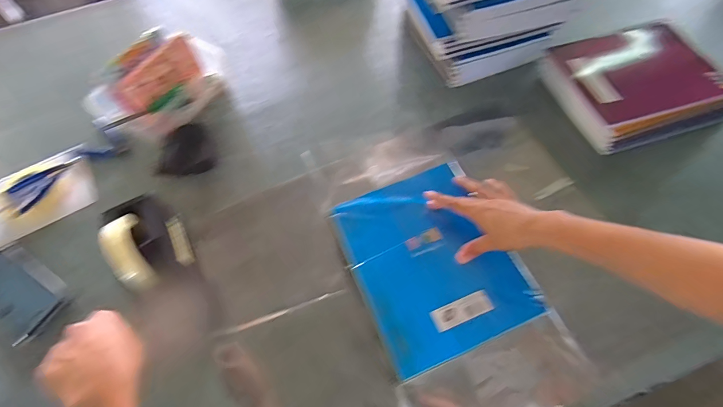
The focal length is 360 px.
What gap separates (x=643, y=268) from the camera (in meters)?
0.349

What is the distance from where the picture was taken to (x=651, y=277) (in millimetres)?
346

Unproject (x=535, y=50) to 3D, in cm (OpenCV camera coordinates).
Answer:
(33.4, -29.3, 68.9)

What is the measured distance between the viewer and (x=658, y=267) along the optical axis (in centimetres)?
33.9

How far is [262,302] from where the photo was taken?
0.577 m

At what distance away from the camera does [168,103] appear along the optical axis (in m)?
0.674

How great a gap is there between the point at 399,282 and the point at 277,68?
632 millimetres

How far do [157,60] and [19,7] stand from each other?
1.904 meters

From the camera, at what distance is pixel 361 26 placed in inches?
35.03

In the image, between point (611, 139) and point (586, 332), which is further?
point (611, 139)

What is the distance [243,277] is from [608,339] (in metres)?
0.549

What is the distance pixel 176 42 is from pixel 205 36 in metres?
0.261

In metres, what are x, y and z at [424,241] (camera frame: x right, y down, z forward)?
(0.088, 0.052, 0.500)

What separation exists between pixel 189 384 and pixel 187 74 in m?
0.540

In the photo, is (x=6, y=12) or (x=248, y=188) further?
(x=6, y=12)

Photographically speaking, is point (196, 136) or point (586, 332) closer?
point (586, 332)

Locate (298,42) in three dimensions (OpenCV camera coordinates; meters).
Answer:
(-0.151, -0.389, 0.864)

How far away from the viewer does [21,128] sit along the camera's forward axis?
91.6 centimetres

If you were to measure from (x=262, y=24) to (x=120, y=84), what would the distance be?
0.397 m

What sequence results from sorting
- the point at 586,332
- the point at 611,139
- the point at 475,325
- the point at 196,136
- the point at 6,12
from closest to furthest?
1. the point at 475,325
2. the point at 586,332
3. the point at 611,139
4. the point at 196,136
5. the point at 6,12

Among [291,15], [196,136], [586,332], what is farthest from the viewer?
[291,15]

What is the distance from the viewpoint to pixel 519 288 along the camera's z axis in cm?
45.6

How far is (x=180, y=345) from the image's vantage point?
19.82 inches
